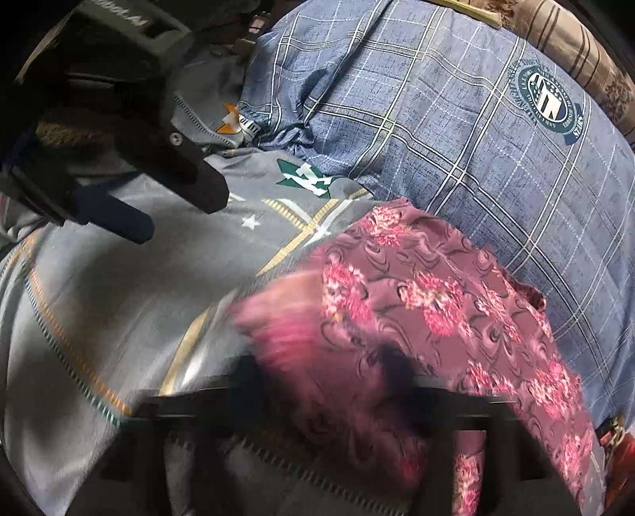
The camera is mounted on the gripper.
Q: camera distance: the surface at column 456, row 277 less than the surface at column 217, row 113?
A: yes
Q: Check whether the distance from the camera to the surface at column 357, row 179 exceeds 40 cm.
A: no
Q: Check the photo: how much farther is the surface at column 317, row 79 than the surface at column 455, row 150 (cm)?
A: about 3.5 cm
Q: I want to know how far the surface at column 401, row 108 is from the camera. Use cm.
A: about 23.5 cm
